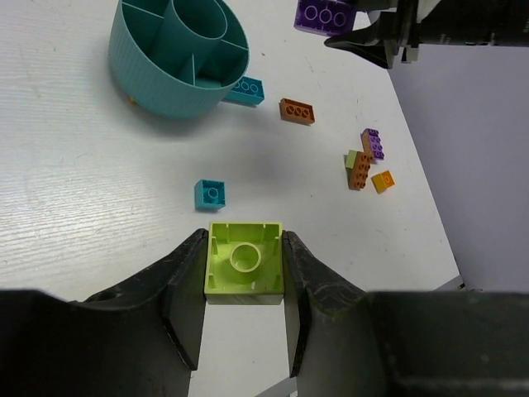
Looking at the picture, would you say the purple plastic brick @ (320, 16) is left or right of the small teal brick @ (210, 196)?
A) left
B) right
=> B
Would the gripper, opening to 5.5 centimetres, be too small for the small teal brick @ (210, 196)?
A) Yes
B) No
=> B
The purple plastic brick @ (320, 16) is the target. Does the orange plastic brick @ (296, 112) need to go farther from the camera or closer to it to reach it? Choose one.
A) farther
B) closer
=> B
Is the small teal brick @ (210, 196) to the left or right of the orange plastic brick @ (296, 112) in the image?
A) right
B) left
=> B
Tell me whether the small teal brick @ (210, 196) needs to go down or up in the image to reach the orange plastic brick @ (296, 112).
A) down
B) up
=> B
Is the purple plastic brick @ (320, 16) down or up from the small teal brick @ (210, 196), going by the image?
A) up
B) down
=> A
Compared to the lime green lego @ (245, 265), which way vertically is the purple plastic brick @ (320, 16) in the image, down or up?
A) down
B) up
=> B
